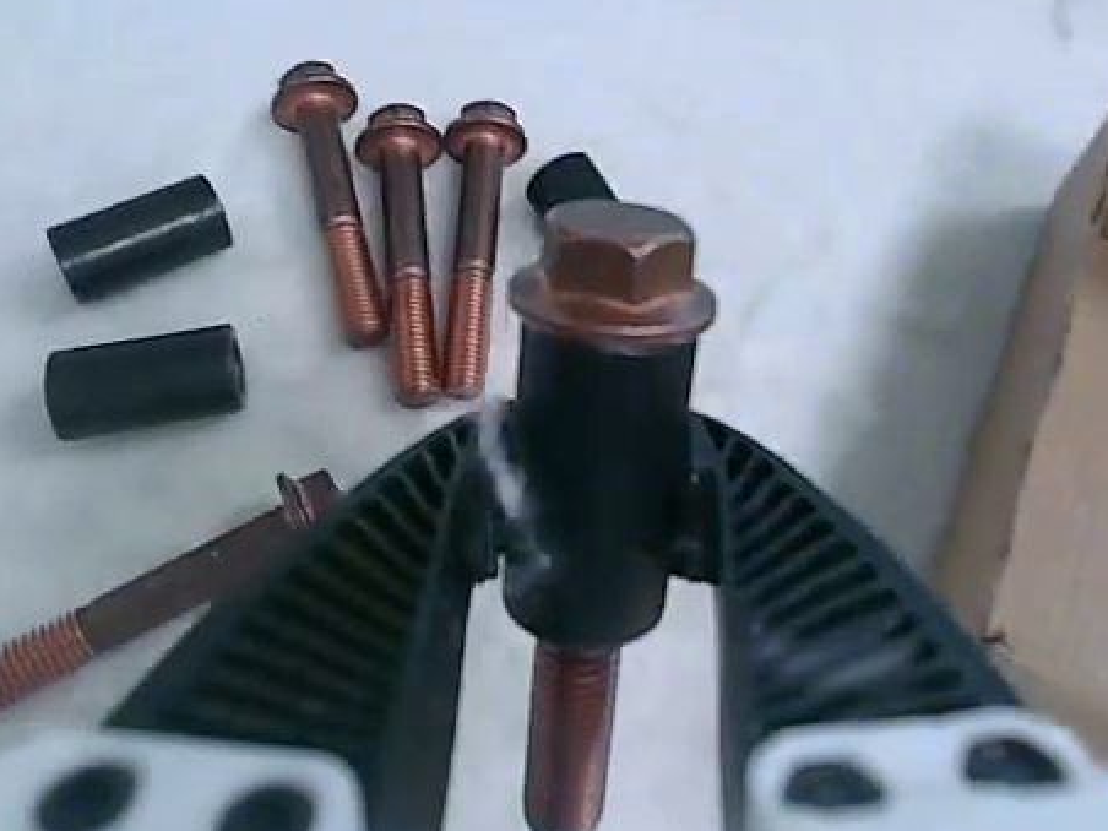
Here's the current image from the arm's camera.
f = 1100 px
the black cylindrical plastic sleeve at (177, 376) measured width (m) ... 0.017
